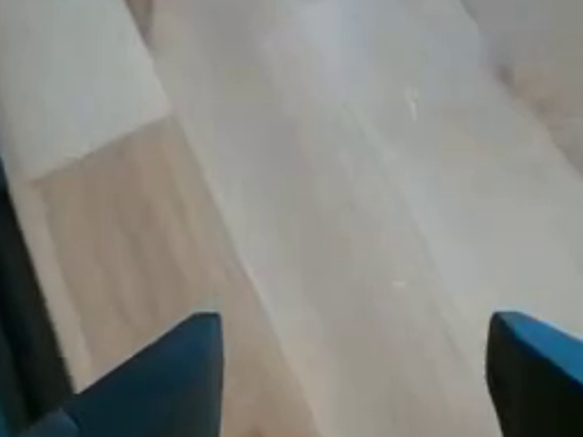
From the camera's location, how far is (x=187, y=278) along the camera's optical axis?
0.196 metres

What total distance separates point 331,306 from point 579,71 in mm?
91

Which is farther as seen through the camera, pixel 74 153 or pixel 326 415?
pixel 74 153

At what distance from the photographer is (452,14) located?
209mm

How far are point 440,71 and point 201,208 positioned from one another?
76mm

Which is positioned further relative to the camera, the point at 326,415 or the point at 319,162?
the point at 319,162

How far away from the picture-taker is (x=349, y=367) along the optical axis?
0.182 meters

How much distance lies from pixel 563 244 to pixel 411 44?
0.070m

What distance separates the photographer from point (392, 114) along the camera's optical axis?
0.663ft

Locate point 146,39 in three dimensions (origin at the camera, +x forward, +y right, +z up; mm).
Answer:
(223, -43, 54)

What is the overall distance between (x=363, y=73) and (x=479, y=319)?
0.075 metres

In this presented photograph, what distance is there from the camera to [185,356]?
85 millimetres

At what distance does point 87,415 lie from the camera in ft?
0.230

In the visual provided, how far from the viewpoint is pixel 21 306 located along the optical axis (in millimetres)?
201

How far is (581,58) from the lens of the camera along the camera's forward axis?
198 mm

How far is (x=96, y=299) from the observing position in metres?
0.198

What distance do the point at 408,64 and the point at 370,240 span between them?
5.2 centimetres

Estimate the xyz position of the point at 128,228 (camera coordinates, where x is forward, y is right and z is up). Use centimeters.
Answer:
(20.4, -4.5, -0.3)

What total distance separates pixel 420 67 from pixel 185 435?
0.491 ft

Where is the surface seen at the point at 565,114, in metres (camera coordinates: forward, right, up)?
(0.194, 0.072, 0.027)
